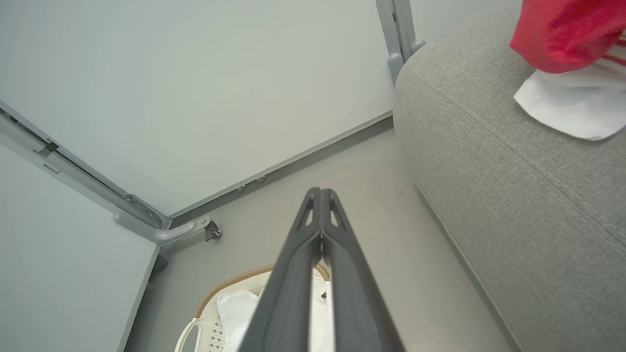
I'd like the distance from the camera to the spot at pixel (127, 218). 72.6 centimeters
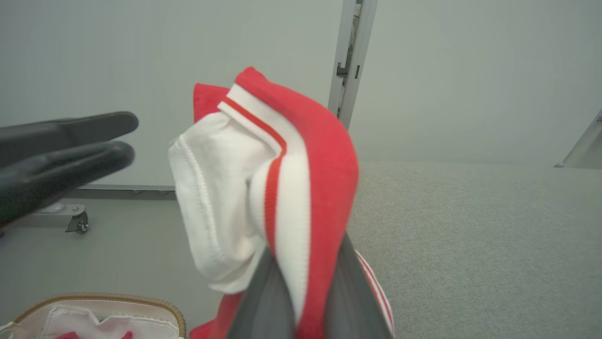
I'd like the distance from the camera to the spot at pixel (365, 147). 76.6 centimeters
